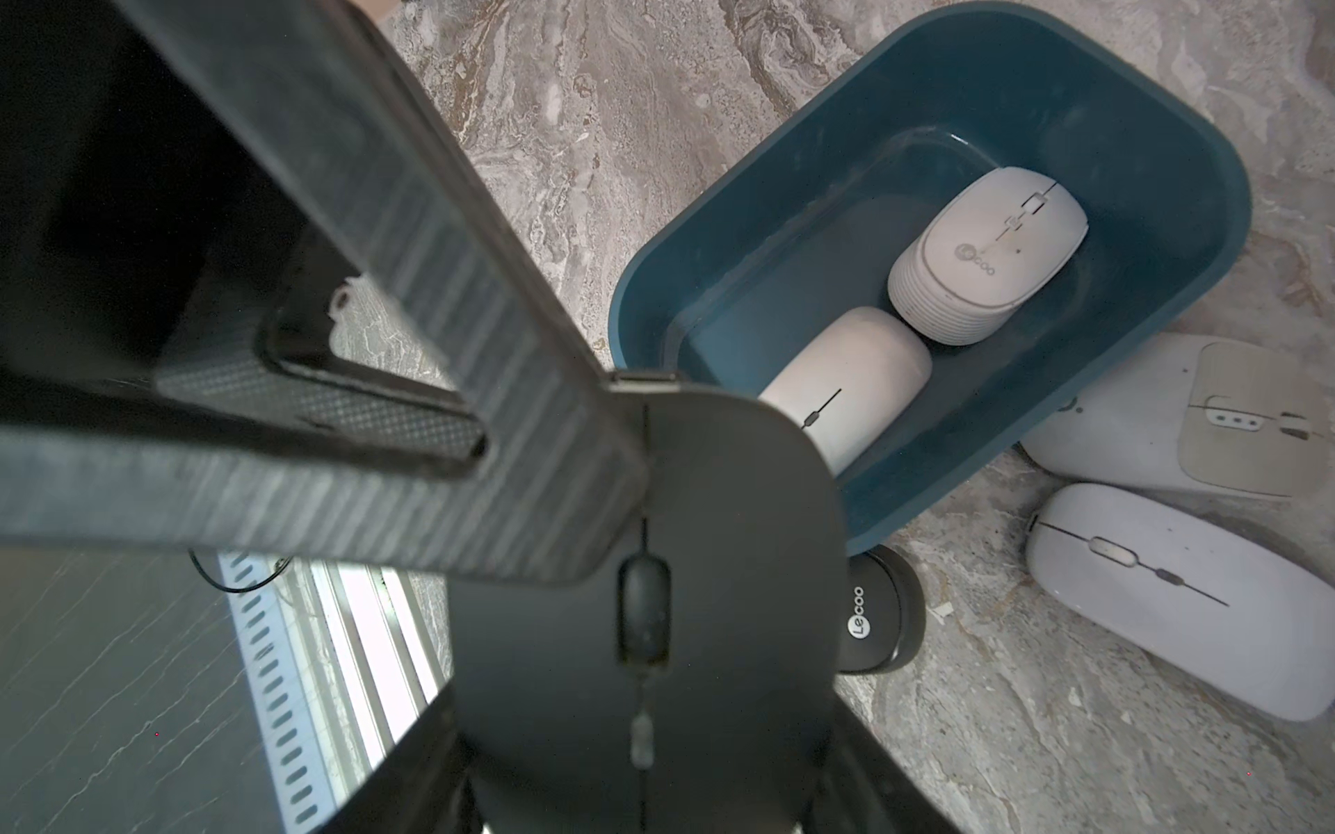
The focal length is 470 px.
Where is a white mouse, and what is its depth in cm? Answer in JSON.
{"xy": [855, 377], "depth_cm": 23.5}
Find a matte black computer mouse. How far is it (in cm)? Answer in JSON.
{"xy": [646, 696], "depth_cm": 6.6}
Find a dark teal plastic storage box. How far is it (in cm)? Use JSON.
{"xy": [984, 88], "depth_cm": 24.4}
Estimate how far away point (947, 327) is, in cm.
23.3
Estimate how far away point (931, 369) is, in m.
0.238
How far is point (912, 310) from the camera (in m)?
0.241
